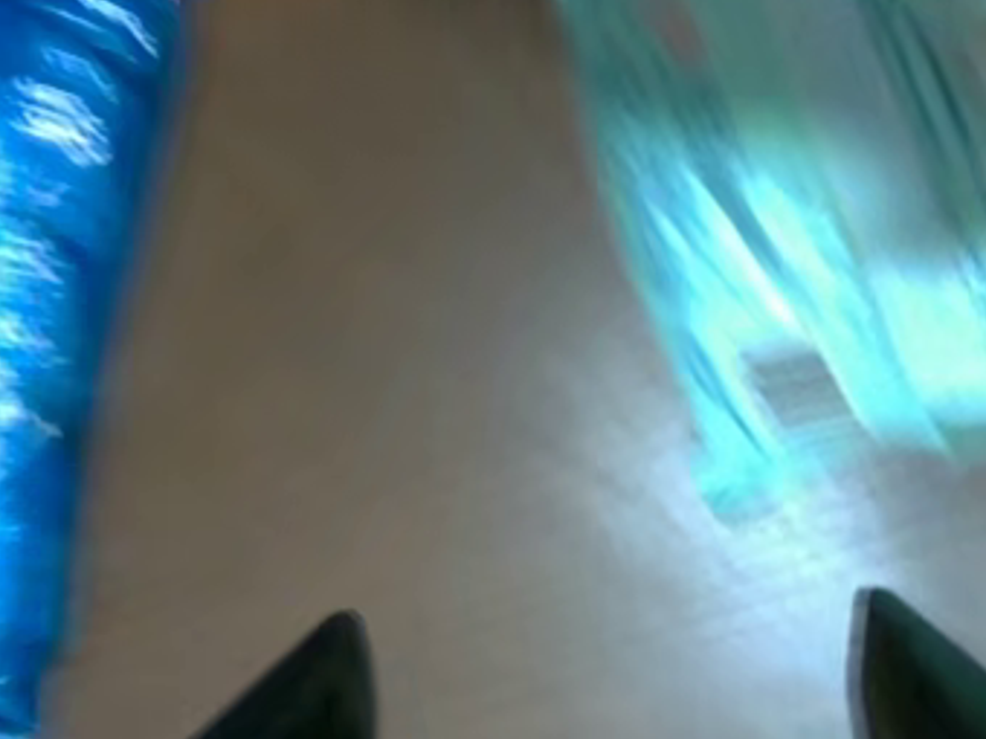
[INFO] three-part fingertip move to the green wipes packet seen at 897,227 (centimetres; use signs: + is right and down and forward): (4.9, -2.4, 7.3)
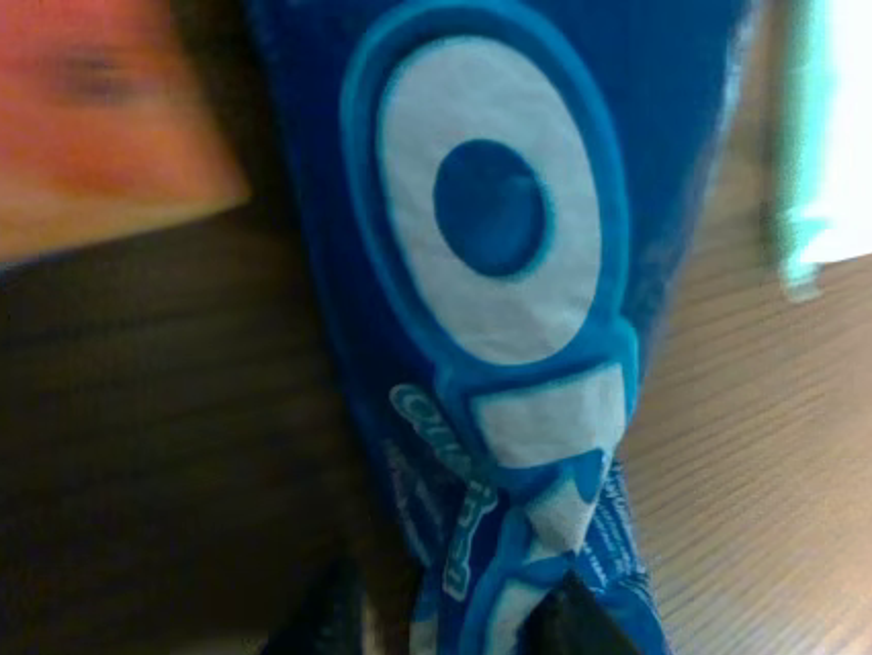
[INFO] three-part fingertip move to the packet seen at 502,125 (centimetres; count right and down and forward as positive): (0.8, -6.5, 0.3)
